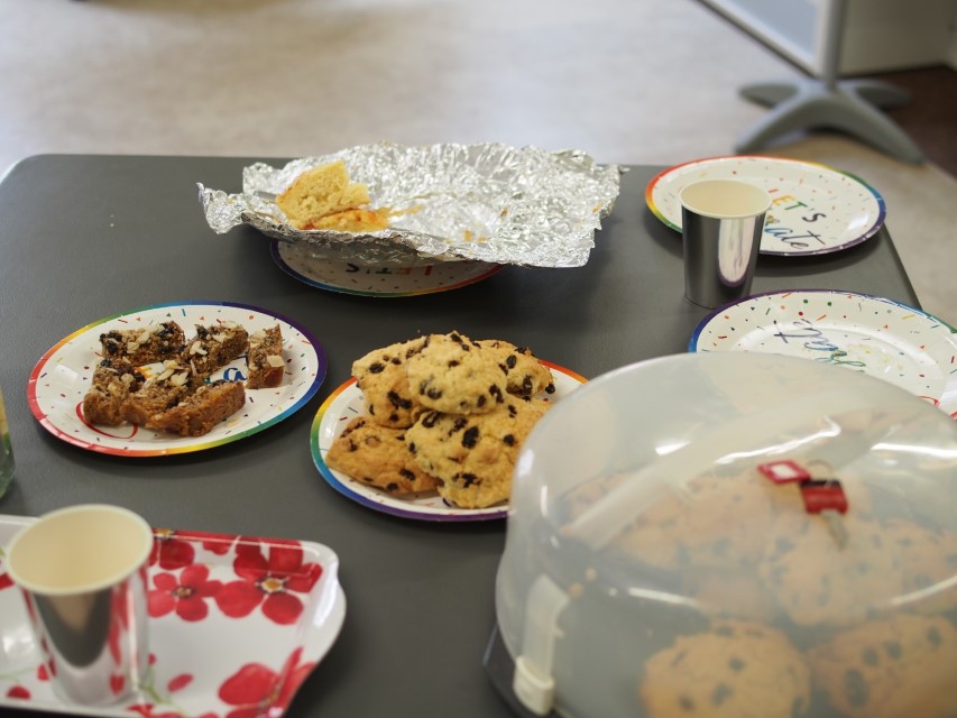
Prompt: What depth does the camera see the crumpled aluminum foil near [443, 203] at?
1) 57.5 in 2) 118.2 in 3) 82.4 in 4) 169.5 in
Response: 1

Prompt: In three-dimensional space, how far apart are the silver paper cup near [88, 598] and the crumpled aluminum foil near [443, 203]?
1) 25.5 in 2) 47.2 in
Response: 1

Prompt: Tell me if the silver paper cup near [88, 598] is farther away than the metallic cup near [720, 238].
1) No 2) Yes
Response: 1

Prompt: Which one is more in the foreground, the paper plate with colorful sprinkles near [139, 441] or the chocolate chip cookie near [829, 569]?
1) the paper plate with colorful sprinkles 2) the chocolate chip cookie
Response: 2

Prompt: How far from the camera would you say the plate of cereal bar slices near [175, 378] is?
1) 11.7 in 2) 47.3 in 3) 23.5 in 4) 95.3 in
Response: 2

Prompt: the camera and the spot at [325, 515] more than 18 in apart?
1) Yes 2) No
Response: 1

Prompt: Of the two, the spot at [157, 401] and the spot at [268, 182], which is closest to the camera?
1) the spot at [157, 401] 2) the spot at [268, 182]
Response: 1

